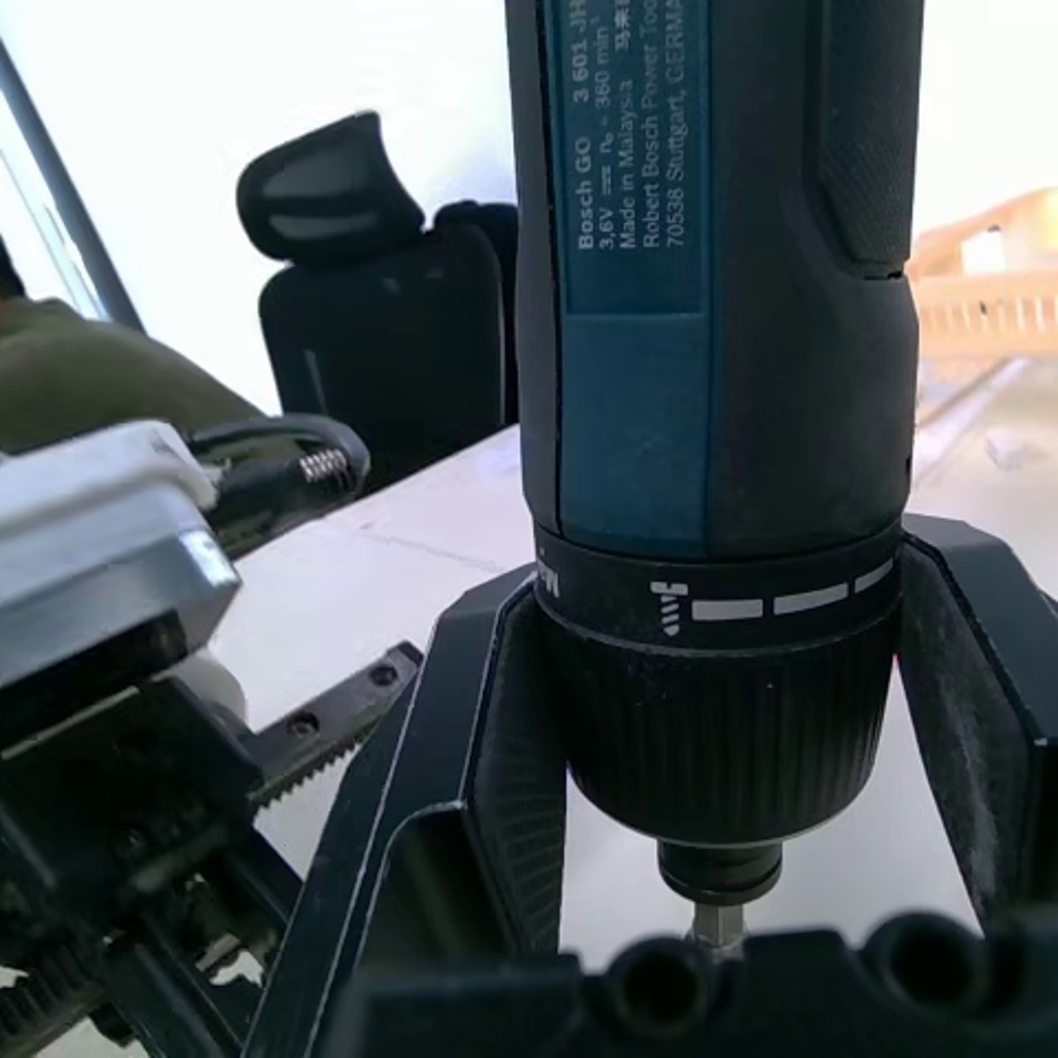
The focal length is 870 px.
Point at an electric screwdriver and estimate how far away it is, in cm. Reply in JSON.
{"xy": [717, 148], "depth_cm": 6.3}
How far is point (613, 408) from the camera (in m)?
0.07
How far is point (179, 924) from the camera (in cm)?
13.5
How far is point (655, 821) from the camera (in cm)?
8.6
